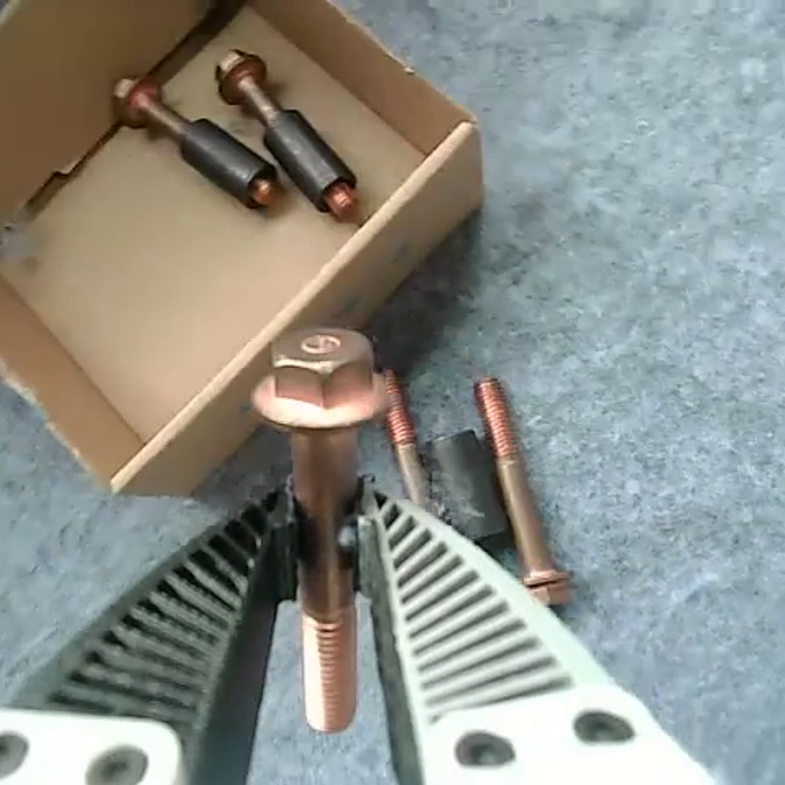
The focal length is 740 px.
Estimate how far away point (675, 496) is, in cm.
23.2
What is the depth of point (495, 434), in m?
0.240
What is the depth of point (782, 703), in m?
0.217
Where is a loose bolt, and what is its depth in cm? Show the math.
Position in the image: (511, 483)
Opposite edges: (479, 384), (554, 603)
Span in pixels = √((554 − 479)² + (603 − 384)²) = 231 px
Real span ≈ 7.2 cm
Distance = focal length × real span ÷ span in pixels = 740 × 7.2 ÷ 231 = 23.1 cm
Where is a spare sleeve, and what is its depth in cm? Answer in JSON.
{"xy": [465, 483], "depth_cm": 23.2}
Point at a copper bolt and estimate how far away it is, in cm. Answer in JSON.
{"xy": [317, 386], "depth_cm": 11.1}
